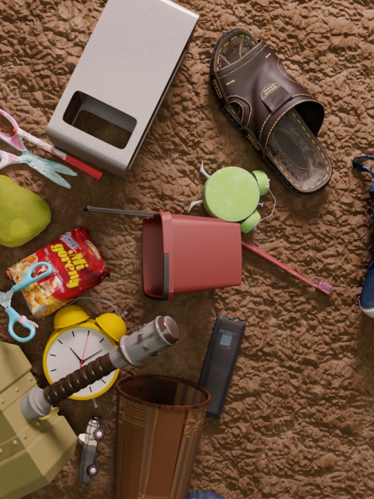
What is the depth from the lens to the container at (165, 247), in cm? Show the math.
Edges: (86, 211), (231, 222)
Real size parallel to the image plane ≈ 19.9 cm
Size in the image = sqrt((231 - 86)^2 + (222 - 211)^2) = 145 px
Focal length ≈ 640 px
Depth = focal length * real size / size in the image = 640 * 19.9 / 145 = 87.8 cm
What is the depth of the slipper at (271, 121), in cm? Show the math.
Edges: (215, 44), (331, 176)
Real size parallel to the image plane ≈ 25.2 cm
Size in the image = sqrt((331 - 215)^2 + (176 - 44)^2) = 176 px
Depth = focal length * real size / size in the image = 640 * 25.2 / 176 = 91.6 cm
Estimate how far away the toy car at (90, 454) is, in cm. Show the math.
Edges: (95, 416), (83, 483)
Real size parallel to the image plane ≈ 9.8 cm
Size in the image = sqrt((95 - 83)^2 + (483 - 416)^2) = 68 px
Depth = focal length * real size / size in the image = 640 * 9.8 / 68 = 92.2 cm
